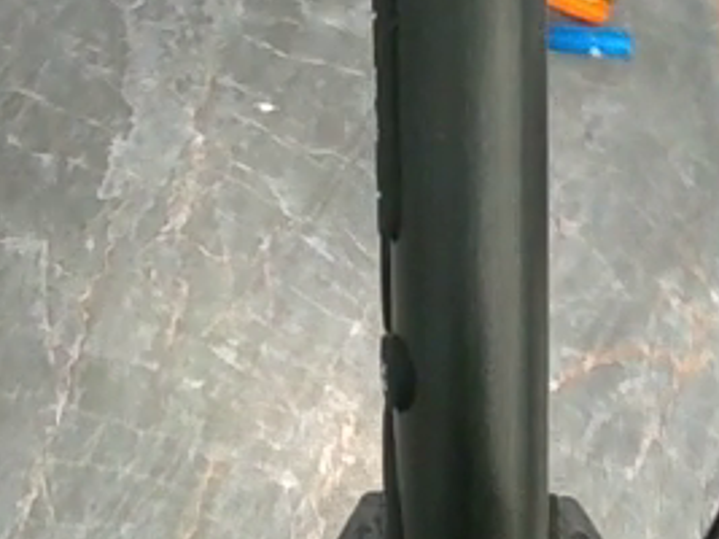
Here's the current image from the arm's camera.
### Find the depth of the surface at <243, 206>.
0.379m

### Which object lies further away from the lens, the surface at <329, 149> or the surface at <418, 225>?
the surface at <329, 149>

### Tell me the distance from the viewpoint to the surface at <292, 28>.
0.395m

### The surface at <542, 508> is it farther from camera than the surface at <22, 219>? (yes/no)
no

